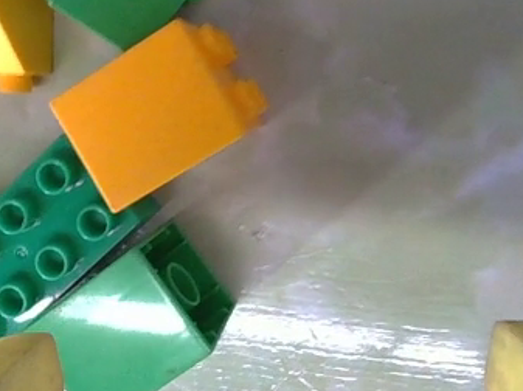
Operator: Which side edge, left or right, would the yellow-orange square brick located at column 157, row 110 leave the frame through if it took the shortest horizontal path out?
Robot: left
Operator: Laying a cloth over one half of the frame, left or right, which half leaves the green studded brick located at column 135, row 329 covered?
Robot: left
